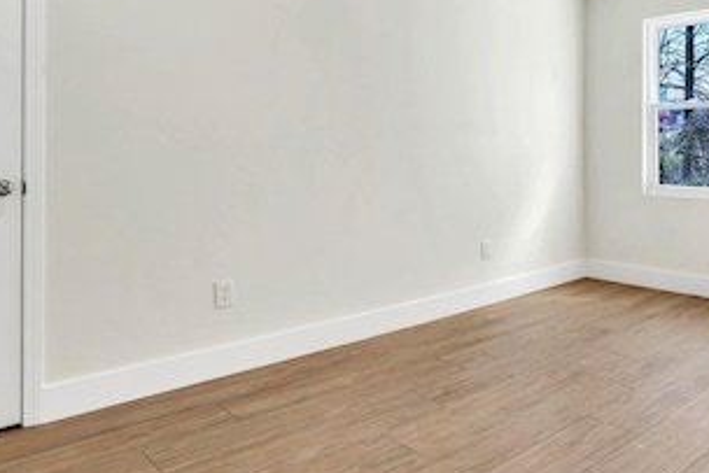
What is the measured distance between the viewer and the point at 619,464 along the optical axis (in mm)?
2151

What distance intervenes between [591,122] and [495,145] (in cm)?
116

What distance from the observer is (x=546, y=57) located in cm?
461

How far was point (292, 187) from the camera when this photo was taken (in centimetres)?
355

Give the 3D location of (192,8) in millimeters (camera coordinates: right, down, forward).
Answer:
(-742, -1114, 3154)

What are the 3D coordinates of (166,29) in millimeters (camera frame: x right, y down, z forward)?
(-836, -988, 3109)

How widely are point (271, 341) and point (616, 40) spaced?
3.48 metres

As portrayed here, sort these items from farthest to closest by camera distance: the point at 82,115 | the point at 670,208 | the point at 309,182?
the point at 670,208 > the point at 309,182 > the point at 82,115

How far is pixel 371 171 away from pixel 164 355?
1.43 m

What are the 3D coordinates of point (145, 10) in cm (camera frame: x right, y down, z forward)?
(-91, -105, 305)

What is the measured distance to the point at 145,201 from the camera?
3167 mm

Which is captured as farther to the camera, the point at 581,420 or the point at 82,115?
the point at 82,115

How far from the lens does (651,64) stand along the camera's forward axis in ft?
14.6

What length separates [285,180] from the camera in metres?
3.52

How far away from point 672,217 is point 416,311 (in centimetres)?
213

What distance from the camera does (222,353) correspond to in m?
3.40

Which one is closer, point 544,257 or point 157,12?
point 157,12

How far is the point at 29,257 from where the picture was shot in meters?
2.96

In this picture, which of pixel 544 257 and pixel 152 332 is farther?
pixel 544 257

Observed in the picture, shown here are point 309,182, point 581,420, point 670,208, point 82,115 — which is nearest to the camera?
point 581,420

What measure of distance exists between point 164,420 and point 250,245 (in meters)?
0.90

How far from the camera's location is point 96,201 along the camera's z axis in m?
3.06

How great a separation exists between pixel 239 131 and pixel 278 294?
0.89 m
